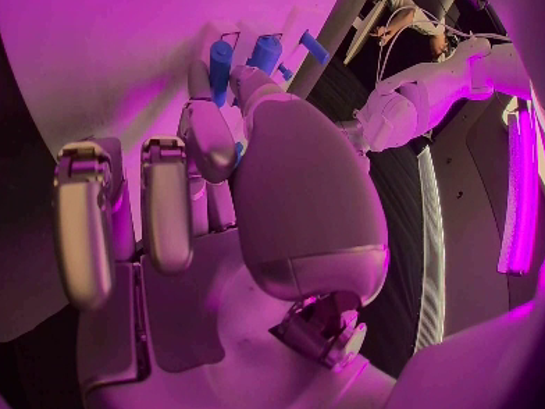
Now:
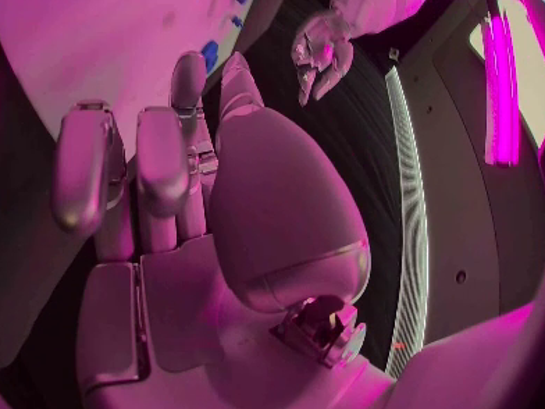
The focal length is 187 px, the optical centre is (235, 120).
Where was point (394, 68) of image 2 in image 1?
[427, 148]
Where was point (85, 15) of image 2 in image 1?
[129, 165]
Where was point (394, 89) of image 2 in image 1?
[425, 170]
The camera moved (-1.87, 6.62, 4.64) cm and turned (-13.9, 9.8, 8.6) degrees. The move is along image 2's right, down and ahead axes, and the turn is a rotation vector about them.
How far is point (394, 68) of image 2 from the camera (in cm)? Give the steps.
Same point in image 1: (427, 148)
Lens distortion: too large to triangulate
Depth by eye ~ 235.1 cm
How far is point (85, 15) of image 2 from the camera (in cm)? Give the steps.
Same point in image 1: (129, 165)
Lens distortion: too large to triangulate
Depth by eye ~ 9.0 cm
